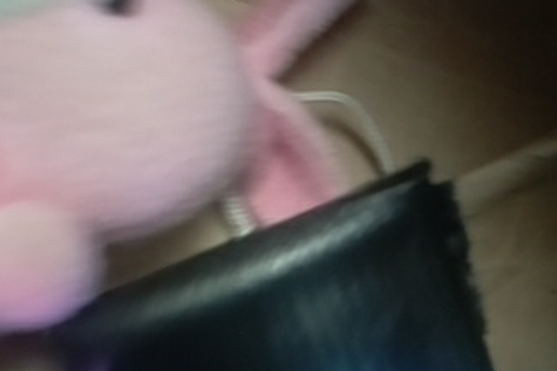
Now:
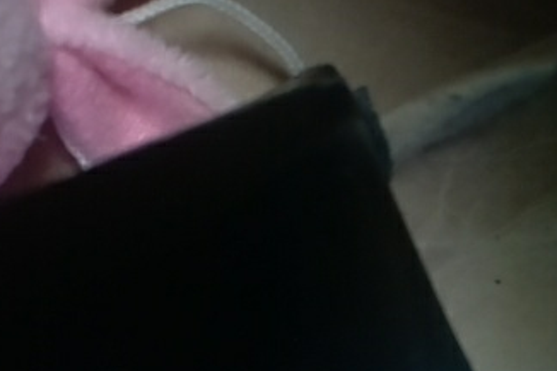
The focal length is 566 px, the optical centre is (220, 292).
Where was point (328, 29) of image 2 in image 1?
[425, 102]
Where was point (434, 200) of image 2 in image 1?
[506, 231]
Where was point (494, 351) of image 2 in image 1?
[552, 345]
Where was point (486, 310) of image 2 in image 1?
[545, 313]
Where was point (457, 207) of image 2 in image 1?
[522, 236]
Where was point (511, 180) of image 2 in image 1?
out of view
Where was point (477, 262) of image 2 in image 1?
[538, 277]
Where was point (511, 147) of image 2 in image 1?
out of view
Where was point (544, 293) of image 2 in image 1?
out of view
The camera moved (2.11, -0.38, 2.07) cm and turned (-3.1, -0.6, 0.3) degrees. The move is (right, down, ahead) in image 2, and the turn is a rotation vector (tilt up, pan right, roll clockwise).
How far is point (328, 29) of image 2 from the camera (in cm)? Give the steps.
Match in image 1: (425, 102)
Lens distortion: small
With the camera's turn undone = (425, 102) rotated by (3.1, 0.6, -0.3) degrees = (435, 65)
Shift in x = 435 - 328 = 107 px
Pixels from centre = 435 - 220 = 215 px
Depth = (focal length · move right - pixels from centre · move ahead) / shift = (566 · 2.11 - 215 · 2.07) / 107 = (1194.26 - 445.05) / 107 = 749.21 / 107 = 7.0 cm
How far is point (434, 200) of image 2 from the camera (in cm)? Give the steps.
Match in image 1: (506, 231)
Lens distortion: too large to triangulate
Estimated depth ≈ 6.9 cm
